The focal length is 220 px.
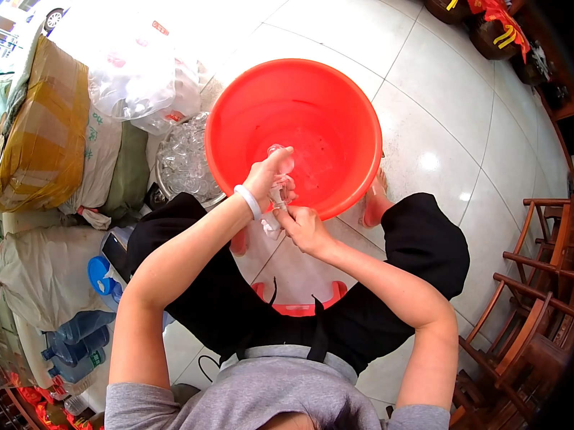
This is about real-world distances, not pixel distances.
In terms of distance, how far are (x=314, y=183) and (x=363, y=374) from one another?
0.819 meters

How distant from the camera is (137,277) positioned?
0.234 m

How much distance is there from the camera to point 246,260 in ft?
2.396

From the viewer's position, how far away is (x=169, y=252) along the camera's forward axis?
260 millimetres

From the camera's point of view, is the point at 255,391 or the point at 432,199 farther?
the point at 432,199

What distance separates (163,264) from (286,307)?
40.9cm

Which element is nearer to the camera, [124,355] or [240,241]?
[124,355]

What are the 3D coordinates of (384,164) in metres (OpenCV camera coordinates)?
(0.349, -0.178, 0.716)

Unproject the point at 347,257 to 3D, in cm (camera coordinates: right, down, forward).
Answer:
(8.8, 6.1, 30.8)

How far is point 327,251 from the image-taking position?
12.48 inches

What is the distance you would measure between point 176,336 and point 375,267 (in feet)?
3.084

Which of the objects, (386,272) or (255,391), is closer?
(255,391)

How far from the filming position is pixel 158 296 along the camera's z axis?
240 mm

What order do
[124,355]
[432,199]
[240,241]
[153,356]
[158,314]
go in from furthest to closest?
1. [240,241]
2. [432,199]
3. [158,314]
4. [153,356]
5. [124,355]

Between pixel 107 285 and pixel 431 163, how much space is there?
3.678ft

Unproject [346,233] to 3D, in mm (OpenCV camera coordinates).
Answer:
(207, 63, 738)

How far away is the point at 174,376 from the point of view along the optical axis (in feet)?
2.535

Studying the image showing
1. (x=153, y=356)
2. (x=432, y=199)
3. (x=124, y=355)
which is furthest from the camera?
(x=432, y=199)

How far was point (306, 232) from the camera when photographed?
327 mm

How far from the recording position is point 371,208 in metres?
0.635

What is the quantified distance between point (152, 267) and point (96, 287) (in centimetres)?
38.8

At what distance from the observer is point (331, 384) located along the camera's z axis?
219mm

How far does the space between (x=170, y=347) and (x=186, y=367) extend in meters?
0.125
